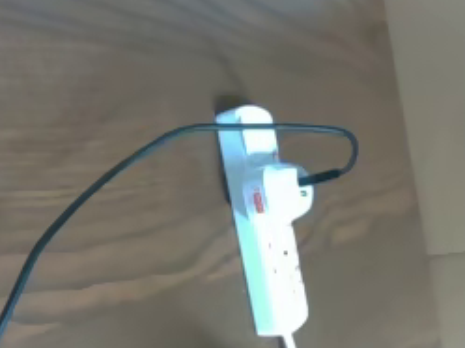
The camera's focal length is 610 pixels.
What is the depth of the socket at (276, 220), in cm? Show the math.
Physical span ~ 18.4 cm
Opposite edges: (258, 129), (298, 327)
Span in pixels = sqrt((298 - 258)**2 + (327 - 129)**2) = 202 px
Depth = focal length * physical span / span in pixels = 610 * 18.4 / 202 = 55.6 cm
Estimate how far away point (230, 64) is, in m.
0.567
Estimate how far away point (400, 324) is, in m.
0.800
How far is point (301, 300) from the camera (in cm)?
57.1
